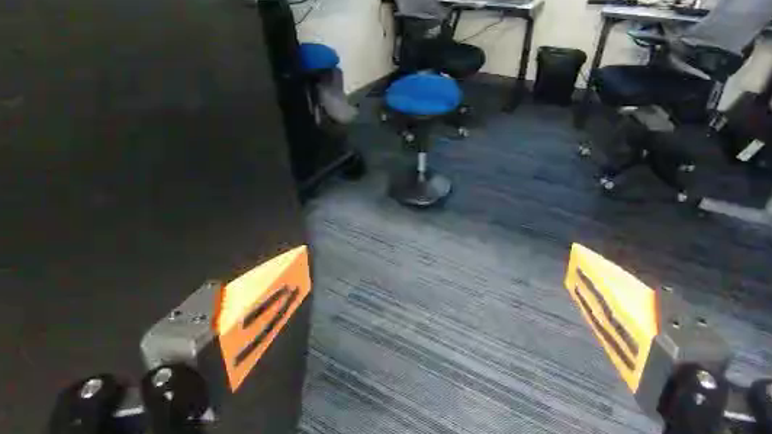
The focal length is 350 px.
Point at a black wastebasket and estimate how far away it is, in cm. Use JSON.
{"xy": [557, 63], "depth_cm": 269.9}
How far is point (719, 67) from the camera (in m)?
1.436
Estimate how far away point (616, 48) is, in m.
2.699
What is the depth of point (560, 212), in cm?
166.4
